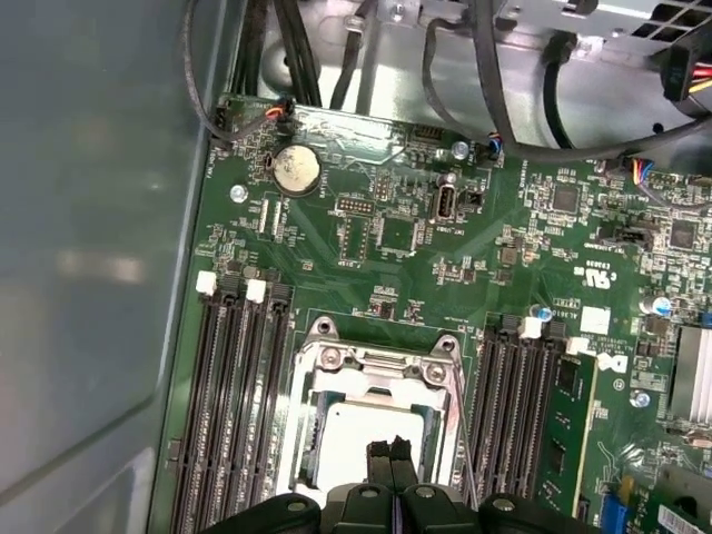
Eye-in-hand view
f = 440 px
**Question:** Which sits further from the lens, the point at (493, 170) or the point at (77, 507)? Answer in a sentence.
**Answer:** The point at (493, 170) lies farther out.

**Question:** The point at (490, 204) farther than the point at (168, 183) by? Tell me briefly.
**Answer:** Something like 34 mm.

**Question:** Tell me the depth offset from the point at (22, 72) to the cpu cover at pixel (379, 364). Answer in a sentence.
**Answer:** It's 104 mm deeper.

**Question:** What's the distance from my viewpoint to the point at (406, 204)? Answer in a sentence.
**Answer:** It's roughly 198 mm from the lens.

